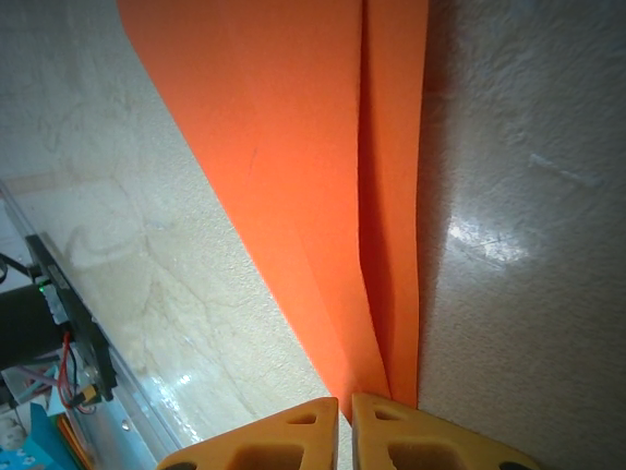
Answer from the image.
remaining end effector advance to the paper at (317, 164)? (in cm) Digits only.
0.6
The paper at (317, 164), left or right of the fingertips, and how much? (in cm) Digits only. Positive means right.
-0.6
